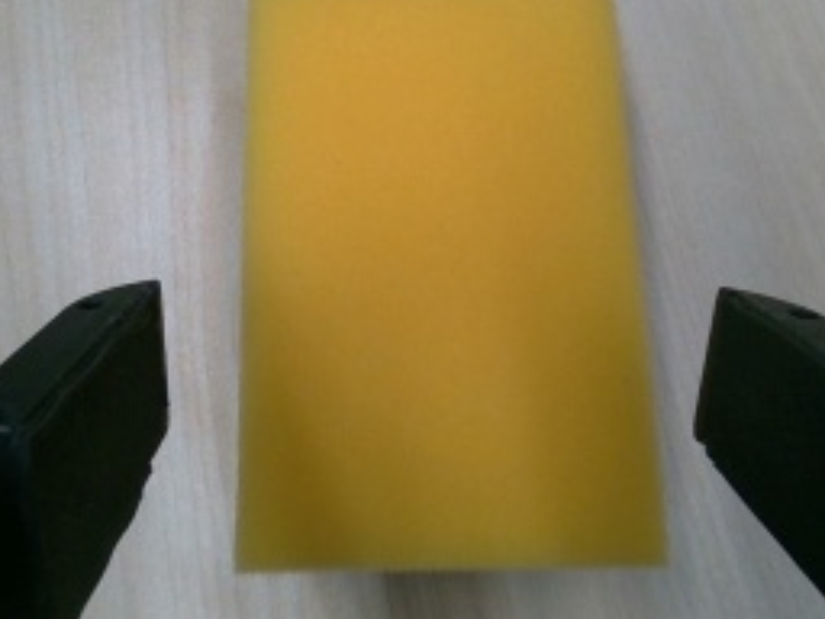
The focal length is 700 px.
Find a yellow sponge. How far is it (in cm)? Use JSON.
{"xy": [446, 401], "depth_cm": 11.6}
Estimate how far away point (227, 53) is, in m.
0.17
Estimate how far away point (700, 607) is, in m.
0.14
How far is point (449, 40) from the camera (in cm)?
12.9
